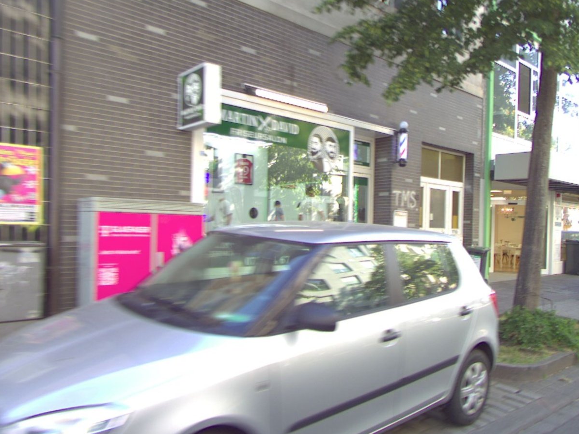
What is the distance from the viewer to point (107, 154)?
5924mm

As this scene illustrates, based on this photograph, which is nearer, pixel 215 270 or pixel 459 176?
pixel 215 270

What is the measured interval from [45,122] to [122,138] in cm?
90

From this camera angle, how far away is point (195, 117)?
634 cm

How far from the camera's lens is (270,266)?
2.90m

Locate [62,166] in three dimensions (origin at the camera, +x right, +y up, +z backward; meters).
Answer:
(-2.63, 0.56, -5.57)

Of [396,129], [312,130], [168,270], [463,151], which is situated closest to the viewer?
[168,270]

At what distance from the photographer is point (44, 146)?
17.8ft

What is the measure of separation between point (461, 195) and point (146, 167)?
27.3 ft

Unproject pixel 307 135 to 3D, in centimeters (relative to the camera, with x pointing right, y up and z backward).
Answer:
(30, 130, -807)

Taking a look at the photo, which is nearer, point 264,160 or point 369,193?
point 369,193

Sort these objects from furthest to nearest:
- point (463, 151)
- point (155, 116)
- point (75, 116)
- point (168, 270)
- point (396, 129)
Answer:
point (463, 151) → point (396, 129) → point (155, 116) → point (75, 116) → point (168, 270)

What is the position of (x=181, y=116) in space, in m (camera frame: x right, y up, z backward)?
(-1.45, 1.29, -6.49)

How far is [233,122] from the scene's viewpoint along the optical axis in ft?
23.4

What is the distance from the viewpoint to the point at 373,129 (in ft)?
31.7

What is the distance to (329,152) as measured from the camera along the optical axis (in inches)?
331

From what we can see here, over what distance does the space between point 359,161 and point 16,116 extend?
618 centimetres

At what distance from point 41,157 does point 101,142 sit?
72cm

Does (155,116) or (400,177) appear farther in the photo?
(400,177)

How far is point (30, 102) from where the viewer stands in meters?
5.35

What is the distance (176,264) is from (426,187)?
861 cm

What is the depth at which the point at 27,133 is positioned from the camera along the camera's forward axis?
17.4 feet

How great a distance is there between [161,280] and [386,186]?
23.9 feet
